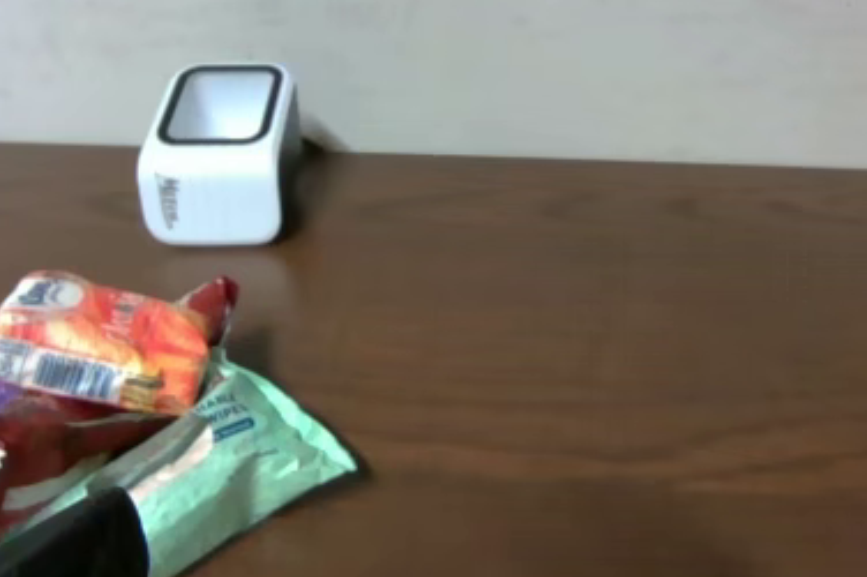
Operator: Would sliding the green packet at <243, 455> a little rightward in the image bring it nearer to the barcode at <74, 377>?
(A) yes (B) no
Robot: (B)
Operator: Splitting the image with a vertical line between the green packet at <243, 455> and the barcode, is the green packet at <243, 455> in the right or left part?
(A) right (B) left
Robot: (A)
